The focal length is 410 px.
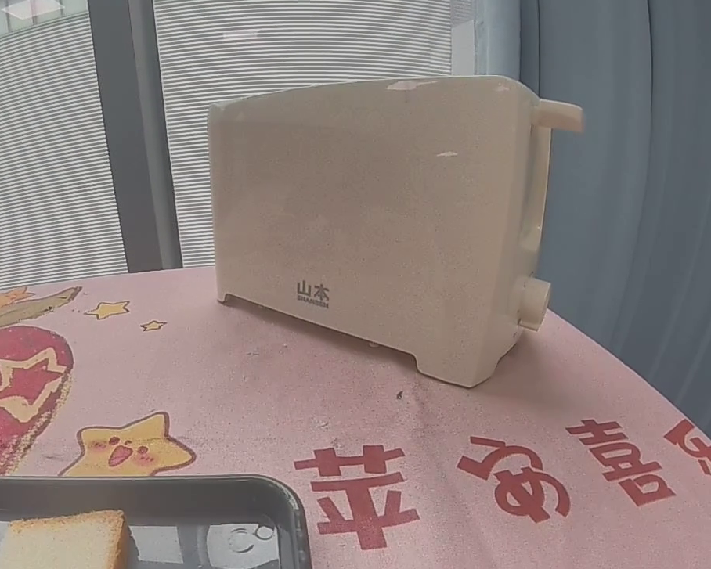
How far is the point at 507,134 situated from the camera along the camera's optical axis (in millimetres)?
204

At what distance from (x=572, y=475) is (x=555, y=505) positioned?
2.4 centimetres

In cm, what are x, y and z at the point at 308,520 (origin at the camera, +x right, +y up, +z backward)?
(-1.3, -8.6, -13.5)

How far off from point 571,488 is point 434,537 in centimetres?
7.5

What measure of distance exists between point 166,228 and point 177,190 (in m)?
0.09

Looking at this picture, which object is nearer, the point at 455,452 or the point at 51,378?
the point at 455,452

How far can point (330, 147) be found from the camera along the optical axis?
24.6 cm

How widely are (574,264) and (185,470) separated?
2.284 feet

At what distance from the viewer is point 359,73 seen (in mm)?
787

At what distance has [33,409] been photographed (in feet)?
0.57

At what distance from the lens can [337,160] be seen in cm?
24.6

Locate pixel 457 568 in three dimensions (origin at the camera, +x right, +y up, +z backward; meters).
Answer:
(0.042, -0.094, -0.123)

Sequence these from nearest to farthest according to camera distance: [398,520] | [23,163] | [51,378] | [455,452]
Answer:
[398,520], [455,452], [51,378], [23,163]

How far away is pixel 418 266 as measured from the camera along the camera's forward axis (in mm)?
236

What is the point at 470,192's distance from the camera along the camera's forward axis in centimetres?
21.5

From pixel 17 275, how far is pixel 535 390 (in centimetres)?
101.1

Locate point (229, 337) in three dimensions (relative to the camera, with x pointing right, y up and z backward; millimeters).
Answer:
(-86, -36, -273)

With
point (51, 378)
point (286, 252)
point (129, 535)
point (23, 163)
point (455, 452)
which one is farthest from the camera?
point (23, 163)

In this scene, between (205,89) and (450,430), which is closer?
(450,430)

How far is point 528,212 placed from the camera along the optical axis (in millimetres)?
230

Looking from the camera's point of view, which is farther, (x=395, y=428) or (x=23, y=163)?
(x=23, y=163)

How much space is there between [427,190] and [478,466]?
0.452 ft

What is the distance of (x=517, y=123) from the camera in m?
0.20
